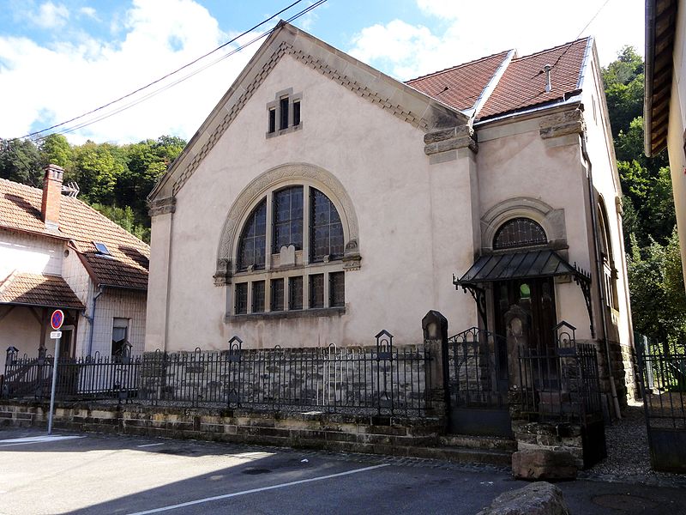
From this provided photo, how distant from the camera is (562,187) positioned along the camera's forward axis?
45.1ft

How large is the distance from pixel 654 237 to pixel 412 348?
3452 cm

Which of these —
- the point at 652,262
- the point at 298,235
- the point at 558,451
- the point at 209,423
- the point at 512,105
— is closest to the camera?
the point at 558,451

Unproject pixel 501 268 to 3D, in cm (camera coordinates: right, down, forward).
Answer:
(371, 25, 1319)

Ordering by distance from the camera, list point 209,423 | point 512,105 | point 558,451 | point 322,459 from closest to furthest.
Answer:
point 558,451, point 322,459, point 209,423, point 512,105

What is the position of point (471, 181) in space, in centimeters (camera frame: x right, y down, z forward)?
(333, -197, 1459)

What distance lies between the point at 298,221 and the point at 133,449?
340 inches

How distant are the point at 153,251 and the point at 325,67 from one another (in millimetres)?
9141

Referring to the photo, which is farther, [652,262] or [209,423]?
[652,262]

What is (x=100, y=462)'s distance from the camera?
34.1 feet

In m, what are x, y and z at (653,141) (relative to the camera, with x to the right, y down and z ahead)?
(9.39, -3.51, 16.98)

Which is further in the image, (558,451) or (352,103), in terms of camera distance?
(352,103)

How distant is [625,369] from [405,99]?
9.99m

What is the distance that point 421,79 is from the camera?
21078mm

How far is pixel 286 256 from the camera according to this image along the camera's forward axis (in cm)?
1786

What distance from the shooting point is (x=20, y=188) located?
25766 millimetres

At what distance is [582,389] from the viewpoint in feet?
30.1

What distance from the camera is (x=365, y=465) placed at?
383 inches

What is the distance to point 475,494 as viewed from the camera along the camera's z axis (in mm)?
7500

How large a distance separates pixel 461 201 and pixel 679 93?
17.3 ft

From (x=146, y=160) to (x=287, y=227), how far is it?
53.0m

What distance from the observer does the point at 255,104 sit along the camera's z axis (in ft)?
64.2

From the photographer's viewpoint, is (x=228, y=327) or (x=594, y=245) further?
(x=228, y=327)
